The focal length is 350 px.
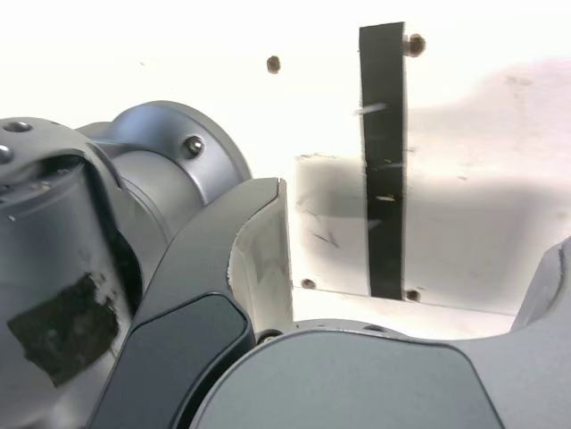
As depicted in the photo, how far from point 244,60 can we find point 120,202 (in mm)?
91

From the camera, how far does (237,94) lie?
184mm

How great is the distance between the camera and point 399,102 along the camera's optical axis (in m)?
0.159

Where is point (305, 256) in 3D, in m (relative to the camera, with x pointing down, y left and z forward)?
(0.027, -0.014, 0.222)

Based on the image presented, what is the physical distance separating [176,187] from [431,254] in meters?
0.144

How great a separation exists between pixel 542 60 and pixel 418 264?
0.363 feet

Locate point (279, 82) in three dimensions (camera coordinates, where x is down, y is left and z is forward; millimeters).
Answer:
(-66, 2, 173)

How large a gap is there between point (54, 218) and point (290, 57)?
121mm

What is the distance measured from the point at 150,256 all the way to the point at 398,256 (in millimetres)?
133

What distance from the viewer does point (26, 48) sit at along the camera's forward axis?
21.6 cm

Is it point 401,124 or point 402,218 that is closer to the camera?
point 401,124

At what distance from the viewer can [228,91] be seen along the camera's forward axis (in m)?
0.185

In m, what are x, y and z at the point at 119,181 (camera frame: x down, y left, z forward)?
(-0.014, 0.070, 0.150)

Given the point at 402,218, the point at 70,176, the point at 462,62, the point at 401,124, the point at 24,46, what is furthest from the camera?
the point at 24,46

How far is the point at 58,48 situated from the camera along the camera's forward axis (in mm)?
208

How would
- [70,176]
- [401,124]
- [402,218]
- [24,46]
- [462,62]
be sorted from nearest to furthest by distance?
1. [70,176]
2. [462,62]
3. [401,124]
4. [402,218]
5. [24,46]

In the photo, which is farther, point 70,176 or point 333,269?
point 333,269

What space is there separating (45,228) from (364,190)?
5.64 inches

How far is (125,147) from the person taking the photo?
19.6cm

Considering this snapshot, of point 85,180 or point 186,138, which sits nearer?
point 85,180

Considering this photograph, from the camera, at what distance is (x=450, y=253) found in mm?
187

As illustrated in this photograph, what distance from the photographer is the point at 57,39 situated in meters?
0.205

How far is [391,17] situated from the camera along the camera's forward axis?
0.144 metres
